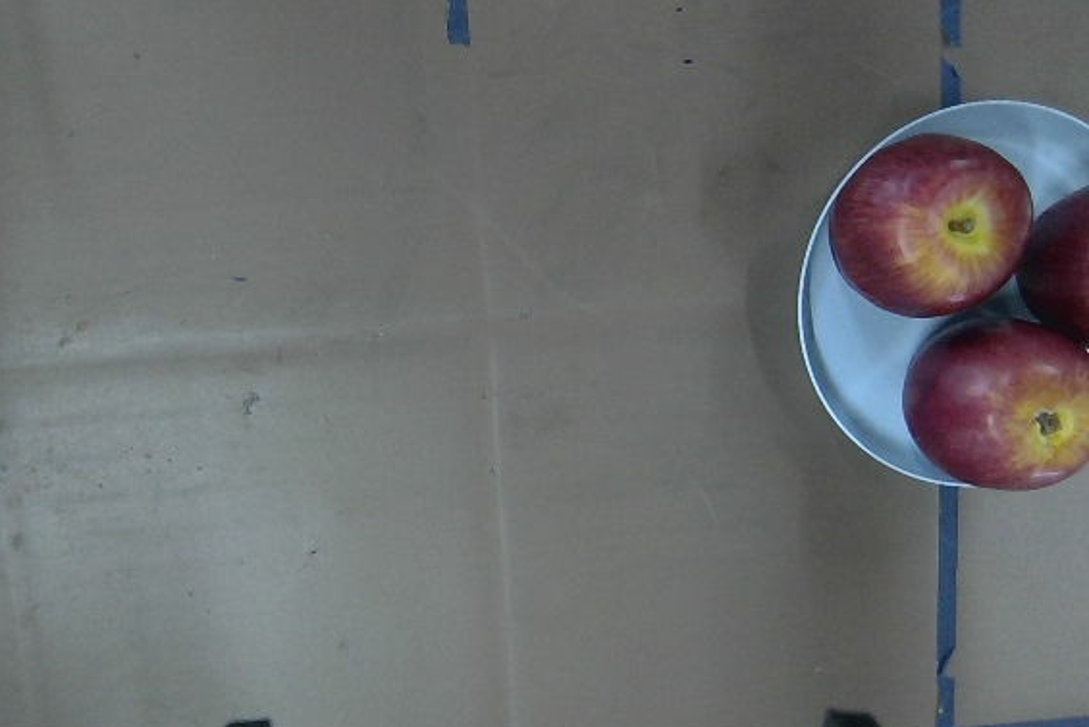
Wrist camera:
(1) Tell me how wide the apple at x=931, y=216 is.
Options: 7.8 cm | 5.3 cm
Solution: 7.8 cm
